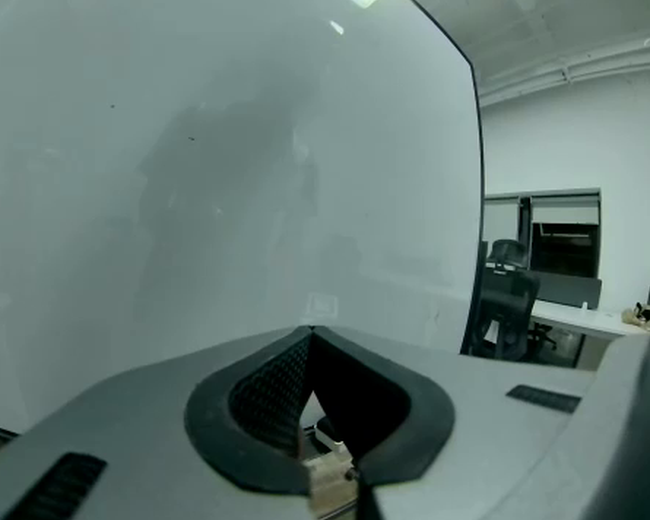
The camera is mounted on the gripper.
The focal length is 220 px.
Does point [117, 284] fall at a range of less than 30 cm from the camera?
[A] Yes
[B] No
A

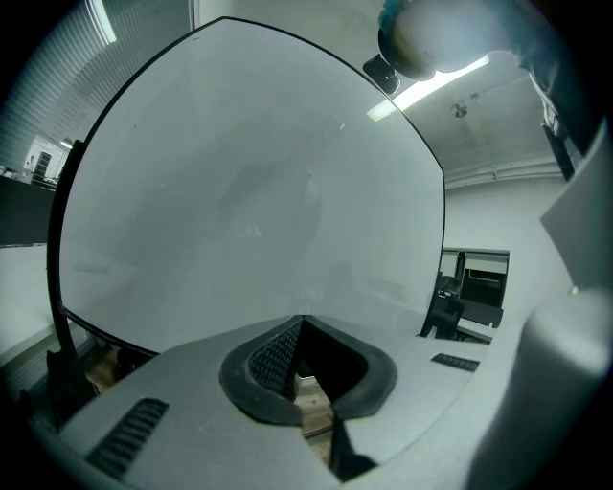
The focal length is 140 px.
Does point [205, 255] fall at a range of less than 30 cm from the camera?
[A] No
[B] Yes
B

